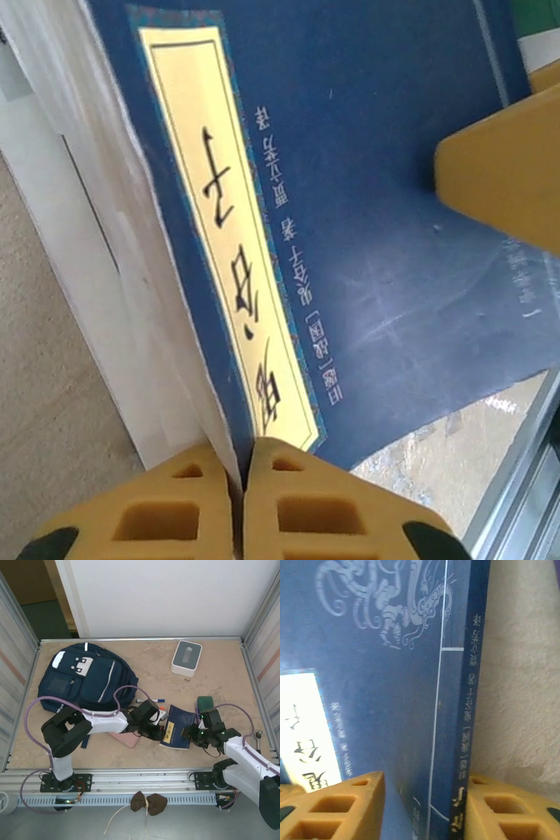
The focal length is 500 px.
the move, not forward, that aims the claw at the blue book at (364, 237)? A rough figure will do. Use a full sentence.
Aiming the tool tip at the blue book at (364, 237) without moving forward requires 31 millimeters to the right and 29 millimeters up.

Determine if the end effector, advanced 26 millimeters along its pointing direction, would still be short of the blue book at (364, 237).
Yes

